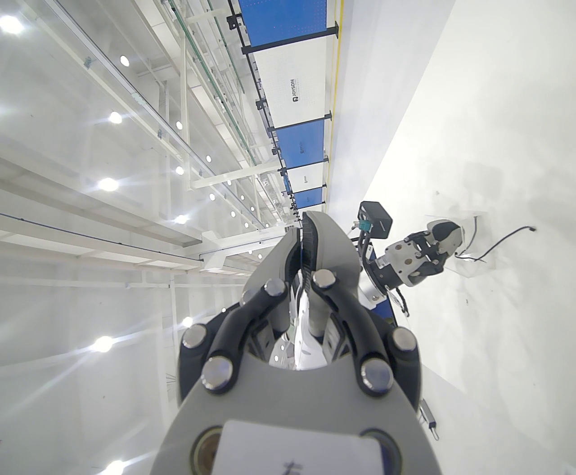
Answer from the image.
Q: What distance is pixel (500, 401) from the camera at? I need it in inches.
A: approx. 13.3 in
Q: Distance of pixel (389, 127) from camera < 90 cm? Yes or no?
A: no
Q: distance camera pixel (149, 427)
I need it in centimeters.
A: approx. 350.5 cm
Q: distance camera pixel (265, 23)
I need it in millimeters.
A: approx. 2271 mm
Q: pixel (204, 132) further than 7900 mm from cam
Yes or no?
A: no
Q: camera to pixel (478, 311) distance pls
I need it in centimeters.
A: approx. 36.3 cm
